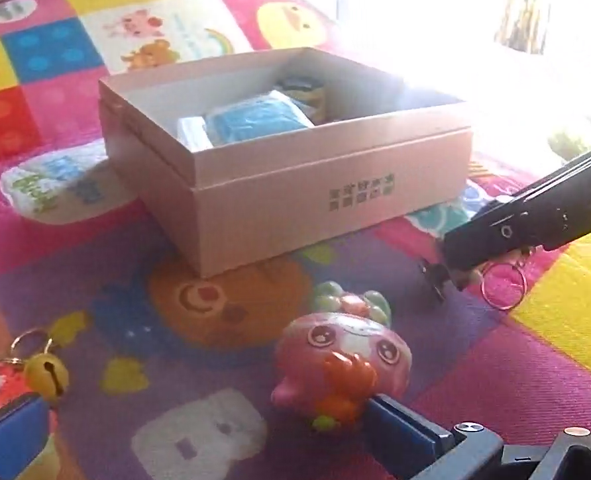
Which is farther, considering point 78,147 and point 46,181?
point 78,147

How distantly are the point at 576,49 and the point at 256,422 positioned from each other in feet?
6.529

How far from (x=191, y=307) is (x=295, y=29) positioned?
1.803ft

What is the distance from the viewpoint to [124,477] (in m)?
0.149

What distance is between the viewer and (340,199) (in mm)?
265

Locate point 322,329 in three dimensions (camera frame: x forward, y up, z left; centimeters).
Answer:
(15.7, -2.8, -0.9)

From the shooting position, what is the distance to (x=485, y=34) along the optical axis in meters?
1.858

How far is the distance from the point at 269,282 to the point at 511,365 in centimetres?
12.4

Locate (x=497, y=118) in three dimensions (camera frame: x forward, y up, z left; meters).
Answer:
(0.540, 0.143, -0.242)

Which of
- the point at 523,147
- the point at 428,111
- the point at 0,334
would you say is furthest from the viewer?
the point at 523,147

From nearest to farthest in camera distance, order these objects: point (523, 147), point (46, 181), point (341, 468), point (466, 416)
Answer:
point (341, 468), point (466, 416), point (46, 181), point (523, 147)

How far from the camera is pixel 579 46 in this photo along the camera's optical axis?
1588mm

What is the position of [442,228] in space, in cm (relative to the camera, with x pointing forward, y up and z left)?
(29.9, 0.8, -9.2)

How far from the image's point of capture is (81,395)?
17.8 centimetres

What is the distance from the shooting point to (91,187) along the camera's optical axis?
33.3 cm

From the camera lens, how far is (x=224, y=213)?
0.751 ft

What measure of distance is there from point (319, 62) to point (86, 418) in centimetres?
36.1

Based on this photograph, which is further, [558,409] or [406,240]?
[406,240]

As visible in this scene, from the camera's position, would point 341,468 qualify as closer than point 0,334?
Yes

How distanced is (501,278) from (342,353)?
0.481 ft

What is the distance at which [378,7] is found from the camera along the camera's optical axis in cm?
260.3

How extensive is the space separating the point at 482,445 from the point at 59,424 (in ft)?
0.498

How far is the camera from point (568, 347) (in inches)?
8.34
